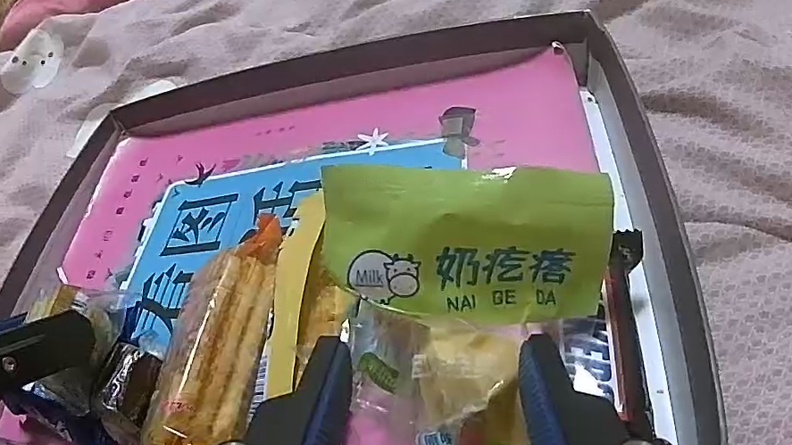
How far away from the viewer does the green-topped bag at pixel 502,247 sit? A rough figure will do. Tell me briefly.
The depth is 14 centimeters.

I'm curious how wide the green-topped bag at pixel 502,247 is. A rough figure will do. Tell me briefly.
Probably around 4 centimeters.

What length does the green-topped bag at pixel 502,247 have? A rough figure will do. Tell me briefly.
It comes to about 8 centimeters.

